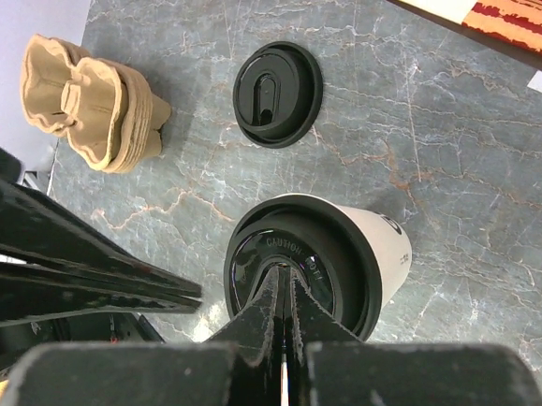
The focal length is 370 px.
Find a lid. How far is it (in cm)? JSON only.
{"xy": [278, 86], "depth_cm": 29.9}
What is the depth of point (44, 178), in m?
0.607
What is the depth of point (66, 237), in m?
0.102
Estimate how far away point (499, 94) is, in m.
0.230
